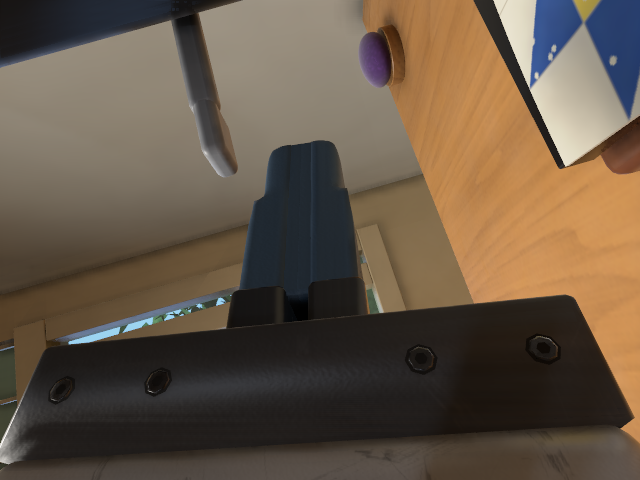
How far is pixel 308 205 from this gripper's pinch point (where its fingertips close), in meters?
0.033

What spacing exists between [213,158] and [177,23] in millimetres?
54

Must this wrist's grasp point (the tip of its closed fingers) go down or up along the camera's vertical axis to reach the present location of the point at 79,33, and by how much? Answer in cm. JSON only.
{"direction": "up", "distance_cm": 5.0}

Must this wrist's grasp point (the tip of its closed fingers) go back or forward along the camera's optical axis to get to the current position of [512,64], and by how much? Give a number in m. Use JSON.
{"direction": "forward", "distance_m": 0.025}

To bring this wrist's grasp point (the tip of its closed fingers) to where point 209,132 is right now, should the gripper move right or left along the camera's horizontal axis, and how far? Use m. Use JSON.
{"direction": "left", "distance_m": 0.034}

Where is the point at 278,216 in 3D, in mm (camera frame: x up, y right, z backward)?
(6, -10, -96)

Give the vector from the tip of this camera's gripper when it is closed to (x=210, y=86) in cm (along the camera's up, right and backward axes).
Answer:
(3.6, -3.5, -0.5)

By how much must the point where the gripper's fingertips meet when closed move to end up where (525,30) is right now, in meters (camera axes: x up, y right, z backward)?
(0.057, 0.074, -0.009)

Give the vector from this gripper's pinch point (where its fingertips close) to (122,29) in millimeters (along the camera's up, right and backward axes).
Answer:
(54, -63, -2)

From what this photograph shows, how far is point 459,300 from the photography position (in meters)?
1.181

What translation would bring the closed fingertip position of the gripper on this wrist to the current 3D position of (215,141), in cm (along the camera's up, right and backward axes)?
(1.5, -3.1, 0.2)

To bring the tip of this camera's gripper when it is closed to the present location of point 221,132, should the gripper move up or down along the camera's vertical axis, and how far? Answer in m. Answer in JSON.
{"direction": "up", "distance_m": 0.019}

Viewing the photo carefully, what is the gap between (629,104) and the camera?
0.350 feet

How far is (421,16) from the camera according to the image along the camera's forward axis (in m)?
0.406

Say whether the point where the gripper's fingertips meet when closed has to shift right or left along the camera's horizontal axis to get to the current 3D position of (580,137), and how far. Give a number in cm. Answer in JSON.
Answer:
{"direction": "right", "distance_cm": 8.6}

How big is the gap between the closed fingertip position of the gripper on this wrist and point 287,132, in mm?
770

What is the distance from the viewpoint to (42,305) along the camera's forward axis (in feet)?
4.138

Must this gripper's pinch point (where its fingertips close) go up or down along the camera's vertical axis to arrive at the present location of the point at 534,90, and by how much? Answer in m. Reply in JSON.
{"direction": "up", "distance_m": 0.038}
